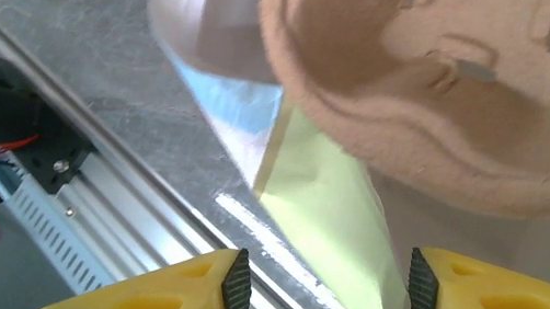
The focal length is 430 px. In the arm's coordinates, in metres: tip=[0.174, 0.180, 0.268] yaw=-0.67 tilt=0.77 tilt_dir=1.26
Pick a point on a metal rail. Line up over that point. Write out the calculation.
Metal rail: pixel (137, 219)
Going straight down, the gripper lands at: (437, 231)
Offset right in the image ≈ -0.286 m
Offset up in the image ≈ 0.010 m
Image right, in the arm's axes = (cos(yaw), sin(yaw)) = (cos(-0.67), sin(-0.67)) = (0.784, -0.621)
Image up, in the arm's axes = (-sin(yaw), cos(yaw)) = (0.621, 0.784)
Move = offset right · image right + offset up · image up = -0.286 · (0.784, -0.621) + 0.010 · (0.621, 0.784) = (-0.218, 0.185) m
Goal = tip + move = (0.174, 0.180) + (-0.218, 0.185) = (-0.044, 0.365) m
Distance to move = √((-0.218)² + 0.185²) = 0.286 m
Already lined up (within 0.02 m)? 0.286 ≥ 0.02, so no
